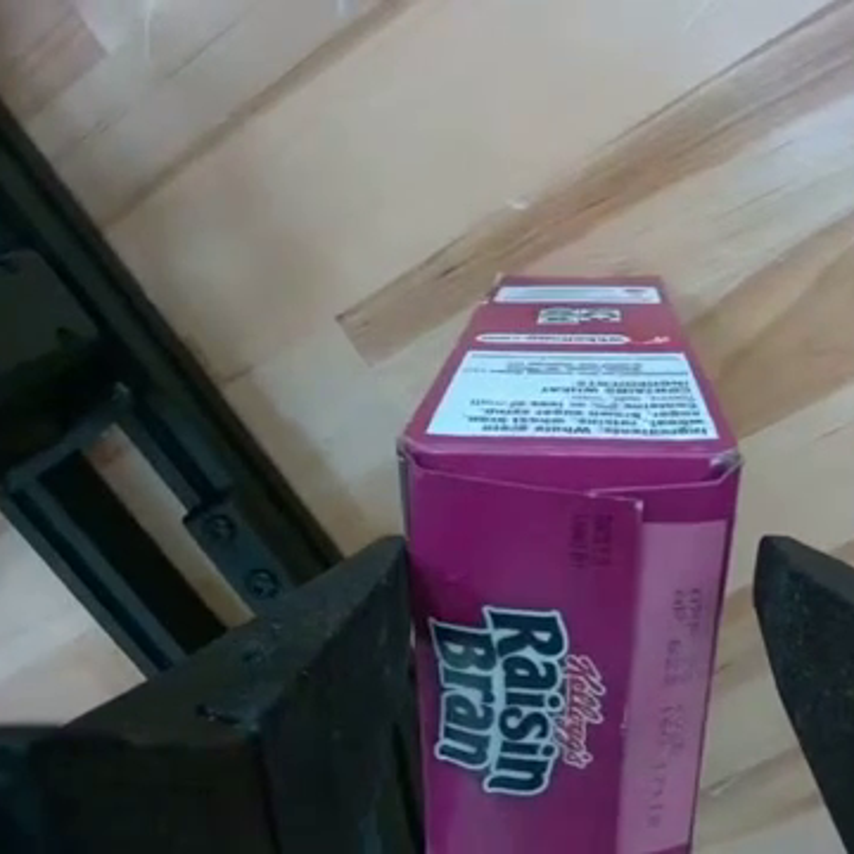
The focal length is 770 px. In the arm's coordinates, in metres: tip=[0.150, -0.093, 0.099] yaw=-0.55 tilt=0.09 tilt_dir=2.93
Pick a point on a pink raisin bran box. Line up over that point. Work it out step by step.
Pink raisin bran box: pixel (570, 508)
Going straight down, the gripper lands at: (587, 568)
Error right in the picture: about -0.002 m
Error up in the picture: about 0.016 m
Picture right, in the arm's axes = (cos(yaw), sin(yaw)) = (cos(-0.55), sin(-0.55)) = (0.853, -0.523)
Picture up, in the arm's axes = (-sin(yaw), cos(yaw)) = (0.523, 0.853)
Move = error right * picture right + error up * picture up = -0.002 * (0.853, -0.523) + 0.016 * (0.523, 0.853) = (0.007, 0.015) m
Target = tip + move = (0.150, -0.093) + (0.007, 0.015) = (0.157, -0.078) m
Distance to move = sqrt(0.007^2 + 0.015^2) = 0.017 m
Lined up already (within 0.02 m)? 0.017 < 0.02, so yes
